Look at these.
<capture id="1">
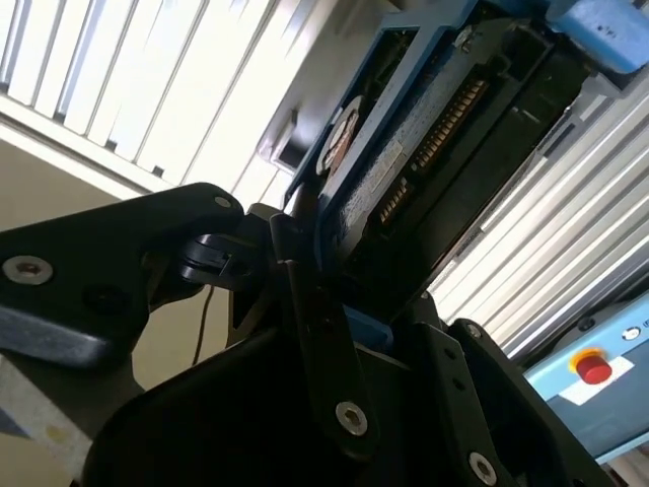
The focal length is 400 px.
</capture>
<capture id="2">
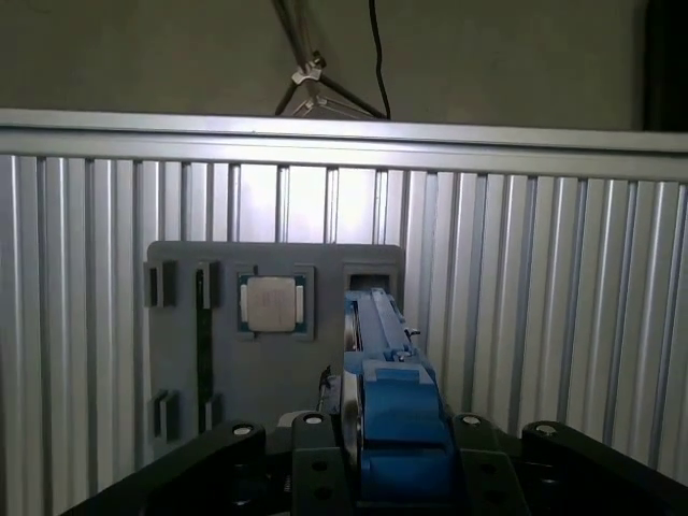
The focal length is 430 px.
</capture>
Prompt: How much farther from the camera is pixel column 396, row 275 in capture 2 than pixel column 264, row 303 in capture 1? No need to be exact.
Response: 9 inches

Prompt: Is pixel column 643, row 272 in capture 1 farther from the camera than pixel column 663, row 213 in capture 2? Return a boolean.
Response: true

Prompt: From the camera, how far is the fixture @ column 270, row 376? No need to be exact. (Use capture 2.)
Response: about 14 inches

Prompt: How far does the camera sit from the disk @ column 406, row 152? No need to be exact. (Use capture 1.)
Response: about 4 inches

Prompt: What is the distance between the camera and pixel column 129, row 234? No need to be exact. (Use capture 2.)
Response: about 14 inches

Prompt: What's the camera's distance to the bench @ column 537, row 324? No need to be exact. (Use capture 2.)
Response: about 14 inches

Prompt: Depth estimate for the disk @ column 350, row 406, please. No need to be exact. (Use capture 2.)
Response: about 5 inches

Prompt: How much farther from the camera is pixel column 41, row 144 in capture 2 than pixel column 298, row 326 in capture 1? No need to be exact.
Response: 10 inches

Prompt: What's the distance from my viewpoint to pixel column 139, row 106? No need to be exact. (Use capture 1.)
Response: about 12 inches

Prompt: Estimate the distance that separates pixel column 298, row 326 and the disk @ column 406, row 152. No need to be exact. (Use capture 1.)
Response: about 2 inches

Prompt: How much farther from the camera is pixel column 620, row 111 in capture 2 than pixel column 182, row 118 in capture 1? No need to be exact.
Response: 31 inches

